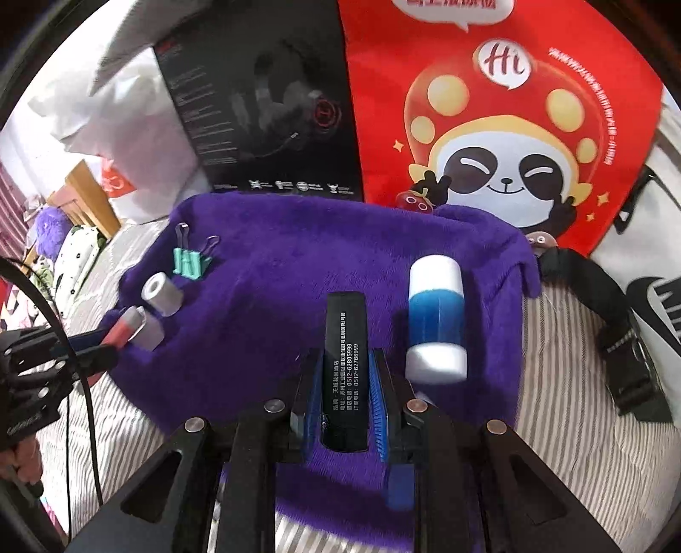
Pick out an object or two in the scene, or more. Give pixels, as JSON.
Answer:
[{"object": "black strap", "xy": [613, 323]}]

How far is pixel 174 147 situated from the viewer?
23.5cm

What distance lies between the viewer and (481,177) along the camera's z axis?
6.16 inches

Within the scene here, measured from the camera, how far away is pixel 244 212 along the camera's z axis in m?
0.234

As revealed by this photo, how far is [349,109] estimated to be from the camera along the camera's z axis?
169mm

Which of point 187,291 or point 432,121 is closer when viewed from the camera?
point 432,121

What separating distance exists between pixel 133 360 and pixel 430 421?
257 mm

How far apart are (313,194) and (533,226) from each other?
212mm

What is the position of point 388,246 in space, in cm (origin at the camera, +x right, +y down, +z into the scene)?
(3.3, -3.3, 20.0)

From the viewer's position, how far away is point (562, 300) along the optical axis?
0.552ft

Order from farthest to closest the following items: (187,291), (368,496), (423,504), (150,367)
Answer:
(187,291), (150,367), (368,496), (423,504)

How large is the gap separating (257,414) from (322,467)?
0.294 feet

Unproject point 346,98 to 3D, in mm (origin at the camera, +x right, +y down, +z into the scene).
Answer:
(0, -145, 161)

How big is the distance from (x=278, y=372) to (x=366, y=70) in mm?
212

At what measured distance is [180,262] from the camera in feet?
0.734

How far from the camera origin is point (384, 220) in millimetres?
191

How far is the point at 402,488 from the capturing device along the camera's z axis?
0.092 metres

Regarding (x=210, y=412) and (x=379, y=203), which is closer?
(x=210, y=412)
